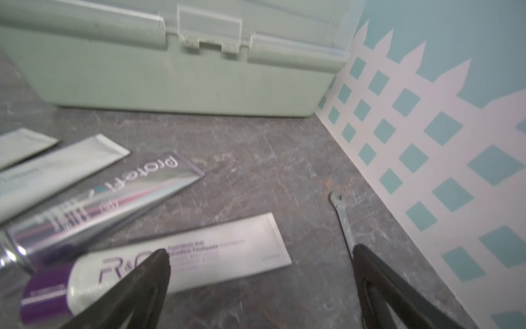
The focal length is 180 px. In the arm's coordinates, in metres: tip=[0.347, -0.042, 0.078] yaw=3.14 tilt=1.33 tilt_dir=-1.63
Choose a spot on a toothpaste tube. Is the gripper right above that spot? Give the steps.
Toothpaste tube: pixel (227, 251)
Where the gripper would land: (241, 306)
Error right in the picture: about -0.016 m
Error up in the picture: about 0.031 m
Picture right, in the arm's axes = (cos(yaw), sin(yaw)) = (cos(3.14), sin(3.14)) = (-1.000, 0.002)
Picture up, in the arm's axes = (-sin(yaw), cos(yaw)) = (-0.002, -1.000)
Move = error right * picture right + error up * picture up = -0.016 * (-1.000, 0.002) + 0.031 * (-0.002, -1.000) = (0.016, -0.031) m
Goal = tip + move = (0.347, -0.042) + (0.016, -0.031) = (0.363, -0.073) m
Length of the move = sqrt(0.016^2 + (-0.031)^2) = 0.035 m
Lined up (within 0.02 m)? 0.035 >= 0.02, so no
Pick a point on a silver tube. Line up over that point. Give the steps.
Silver tube: pixel (113, 198)
Where the gripper would land: (241, 306)
Error right in the picture: about -0.114 m
Error up in the picture: about 0.056 m
Picture right, in the arm's axes = (cos(yaw), sin(yaw)) = (cos(3.14), sin(3.14)) = (-1.000, 0.002)
Picture up, in the arm's axes = (-sin(yaw), cos(yaw)) = (-0.002, -1.000)
Move = error right * picture right + error up * picture up = -0.114 * (-1.000, 0.002) + 0.056 * (-0.002, -1.000) = (0.114, -0.056) m
Goal = tip + move = (0.347, -0.042) + (0.114, -0.056) = (0.461, -0.098) m
Length of the move = sqrt(0.114^2 + (-0.056)^2) = 0.127 m
Lined up before the move (within 0.02 m)? 0.127 >= 0.02, so no
